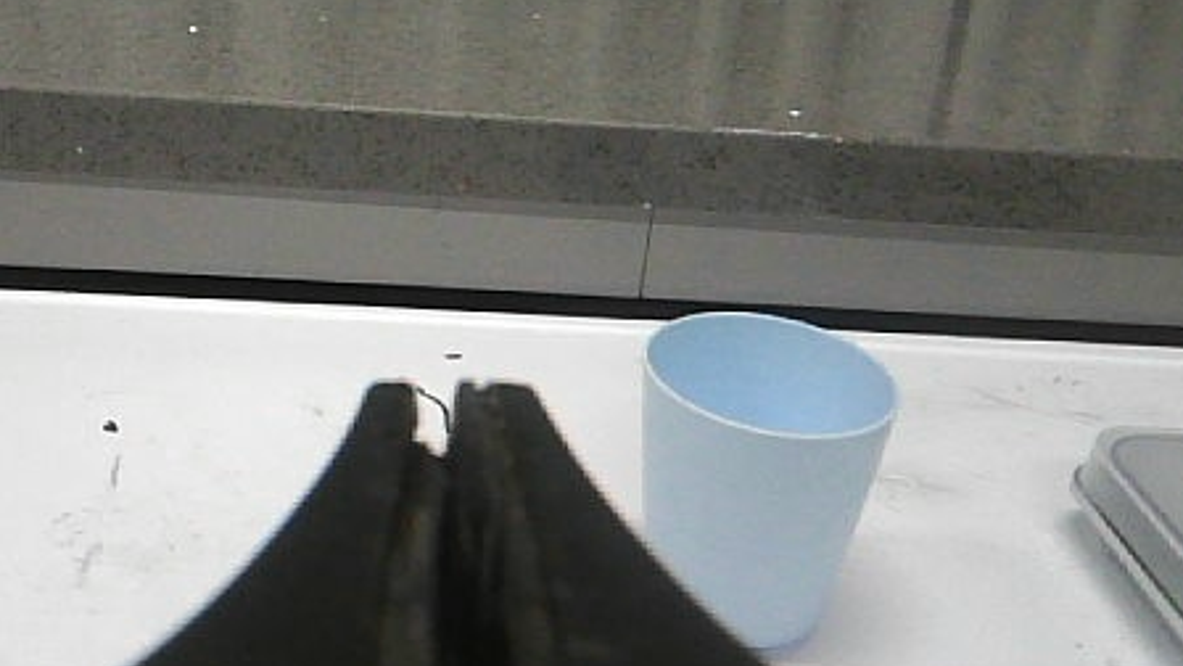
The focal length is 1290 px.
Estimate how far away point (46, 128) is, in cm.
56.5
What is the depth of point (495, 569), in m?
0.094
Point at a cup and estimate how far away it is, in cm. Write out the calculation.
Location: (764, 514)
Opposite edges: (645, 441), (858, 509)
Apparent size = sqrt((858 - 645)^2 + (509 - 441)^2) = 224 px
Real size ≈ 6.4 cm
Distance = focal length * real size / apparent size = 1290 * 6.4 / 224 = 36.9 cm
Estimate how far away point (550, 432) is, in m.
0.112
